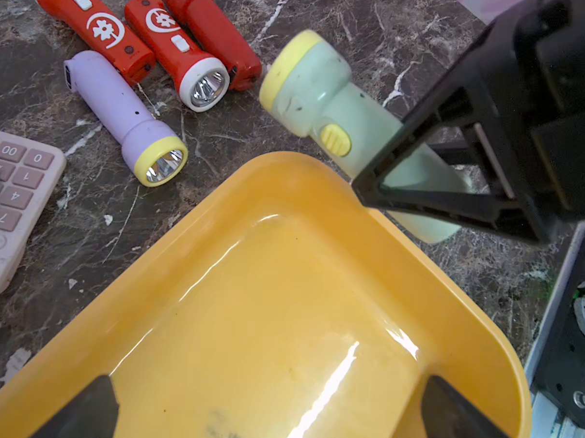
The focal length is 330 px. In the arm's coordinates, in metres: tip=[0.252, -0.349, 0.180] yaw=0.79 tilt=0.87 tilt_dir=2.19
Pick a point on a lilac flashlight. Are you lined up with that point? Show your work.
Lilac flashlight: pixel (153, 149)
Going straight down, the gripper lands at: (226, 363)
Error right in the image ~ -0.064 m
Error up in the image ~ 0.141 m
Image right, in the arm's axes = (cos(yaw), sin(yaw)) = (cos(0.79), sin(0.79)) = (0.704, 0.710)
Image up, in the arm's axes = (-sin(yaw), cos(yaw)) = (-0.710, 0.704)
Move = error right * image right + error up * image up = -0.064 * (0.704, 0.710) + 0.141 * (-0.710, 0.704) = (-0.145, 0.054) m
Target = tip + move = (0.252, -0.349) + (-0.145, 0.054) = (0.107, -0.295) m
Distance to move = sqrt((-0.145)**2 + 0.054**2) = 0.155 m
Lined up (within 0.02 m)? 0.155 >= 0.02, so no
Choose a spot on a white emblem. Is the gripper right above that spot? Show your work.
White emblem: pixel (108, 28)
Going straight down, the gripper lands at: (226, 363)
Error right in the image ~ -0.118 m
Error up in the image ~ 0.255 m
Image right, in the arm's axes = (cos(yaw), sin(yaw)) = (cos(0.79), sin(0.79)) = (0.704, 0.710)
Image up, in the arm's axes = (-sin(yaw), cos(yaw)) = (-0.710, 0.704)
Move = error right * image right + error up * image up = -0.118 * (0.704, 0.710) + 0.255 * (-0.710, 0.704) = (-0.264, 0.096) m
Target = tip + move = (0.252, -0.349) + (-0.264, 0.096) = (-0.012, -0.253) m
Distance to move = sqrt((-0.264)**2 + 0.096**2) = 0.281 m
Lined up (within 0.02 m)? 0.281 >= 0.02, so no
